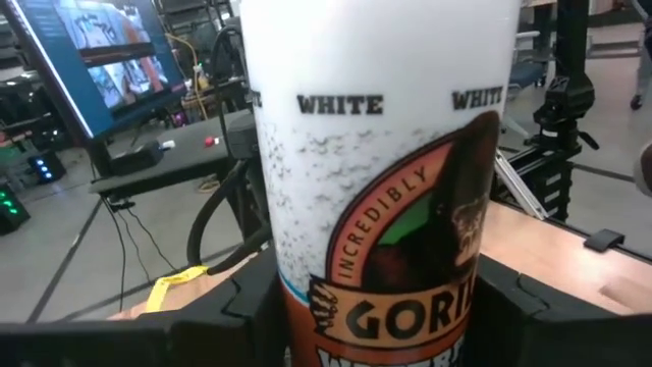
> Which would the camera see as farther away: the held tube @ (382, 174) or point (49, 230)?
point (49, 230)
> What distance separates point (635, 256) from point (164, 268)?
245.0cm
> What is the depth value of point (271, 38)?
5.3cm
